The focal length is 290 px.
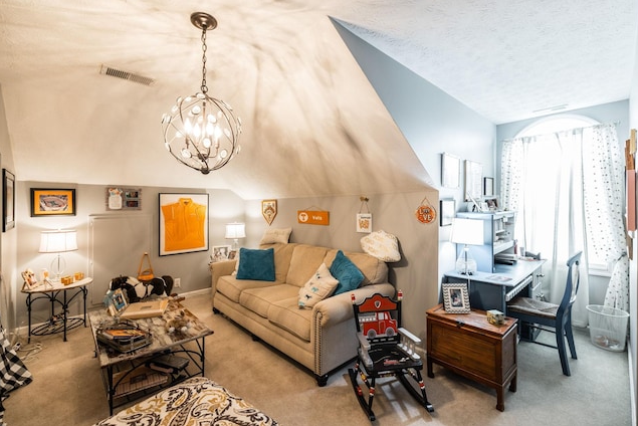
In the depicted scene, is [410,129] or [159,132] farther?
[159,132]

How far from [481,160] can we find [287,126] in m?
2.50

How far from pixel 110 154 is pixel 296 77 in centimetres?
272

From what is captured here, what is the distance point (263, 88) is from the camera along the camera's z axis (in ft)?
9.10

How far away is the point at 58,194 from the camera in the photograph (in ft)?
12.1

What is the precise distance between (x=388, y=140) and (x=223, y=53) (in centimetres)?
154

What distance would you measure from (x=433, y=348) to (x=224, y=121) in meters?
3.25

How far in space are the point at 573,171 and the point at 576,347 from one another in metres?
1.99

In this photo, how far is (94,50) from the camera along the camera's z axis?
2.23 m

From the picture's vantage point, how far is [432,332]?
253 cm

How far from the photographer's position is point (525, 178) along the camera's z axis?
3.87m

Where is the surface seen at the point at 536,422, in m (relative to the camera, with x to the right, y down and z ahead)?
(1.49, 1.44, 2.01)

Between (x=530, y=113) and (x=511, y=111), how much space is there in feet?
0.95

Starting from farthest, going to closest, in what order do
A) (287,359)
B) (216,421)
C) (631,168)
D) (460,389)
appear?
(287,359) → (460,389) → (631,168) → (216,421)

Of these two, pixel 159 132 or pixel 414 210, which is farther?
pixel 159 132

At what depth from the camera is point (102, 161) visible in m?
3.71

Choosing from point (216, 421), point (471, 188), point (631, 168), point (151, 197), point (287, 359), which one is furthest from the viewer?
point (151, 197)

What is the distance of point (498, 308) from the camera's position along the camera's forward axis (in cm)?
260

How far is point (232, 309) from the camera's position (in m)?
3.62

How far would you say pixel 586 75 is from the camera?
8.47 feet

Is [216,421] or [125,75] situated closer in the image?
[216,421]

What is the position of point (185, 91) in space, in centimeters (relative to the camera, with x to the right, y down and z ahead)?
(-141, -127, 308)

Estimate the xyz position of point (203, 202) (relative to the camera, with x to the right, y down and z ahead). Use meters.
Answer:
(-1.95, -0.18, 4.96)
